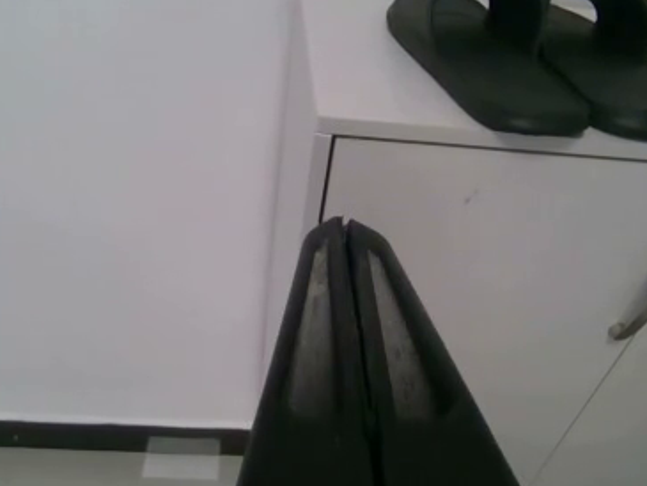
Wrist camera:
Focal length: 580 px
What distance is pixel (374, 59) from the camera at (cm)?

35.1 cm

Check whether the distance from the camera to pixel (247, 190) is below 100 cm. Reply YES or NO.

YES

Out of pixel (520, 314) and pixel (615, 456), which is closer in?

Pixel (520, 314)

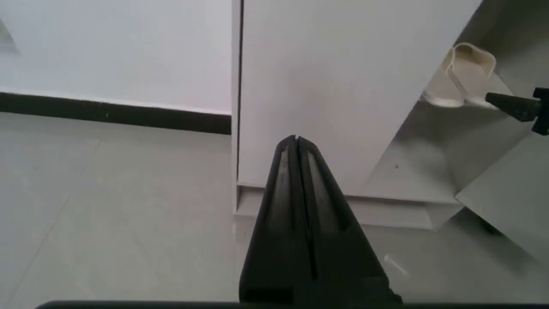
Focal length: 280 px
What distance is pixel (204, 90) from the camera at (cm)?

64.3 cm

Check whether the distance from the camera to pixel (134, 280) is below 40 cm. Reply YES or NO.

NO

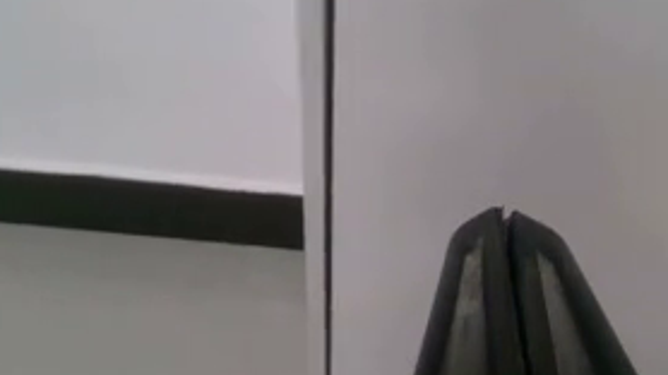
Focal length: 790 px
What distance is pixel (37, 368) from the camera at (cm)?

62.7 cm

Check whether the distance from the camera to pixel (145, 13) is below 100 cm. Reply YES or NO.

YES

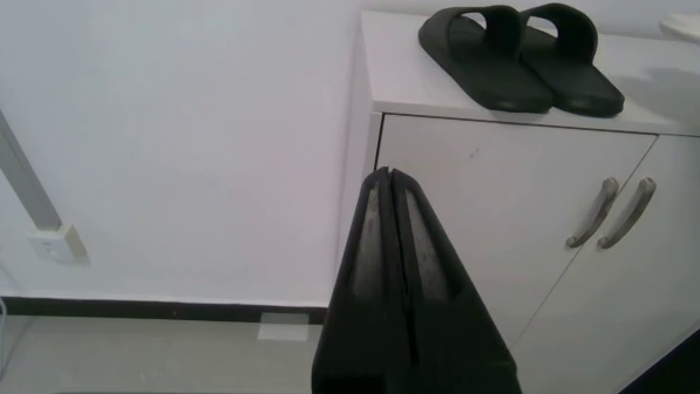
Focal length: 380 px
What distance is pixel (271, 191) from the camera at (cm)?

65.2 cm

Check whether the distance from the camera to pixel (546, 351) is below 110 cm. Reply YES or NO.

YES

